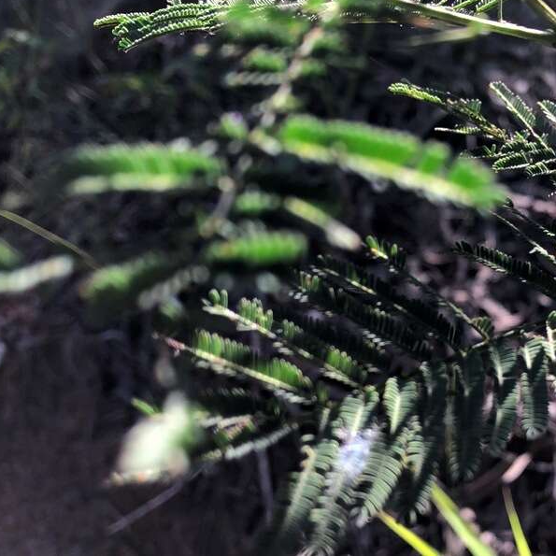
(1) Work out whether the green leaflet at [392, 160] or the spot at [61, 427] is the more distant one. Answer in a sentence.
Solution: When the green leaflet at [392, 160] and the spot at [61, 427] are compared by camera distance, the farther is the spot at [61, 427].
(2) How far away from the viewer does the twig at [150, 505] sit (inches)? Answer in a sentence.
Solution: The depth of the twig at [150, 505] is 13.3 inches.
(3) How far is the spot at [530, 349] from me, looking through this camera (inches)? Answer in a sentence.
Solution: The camera is separated from the spot at [530, 349] by 8.4 inches.
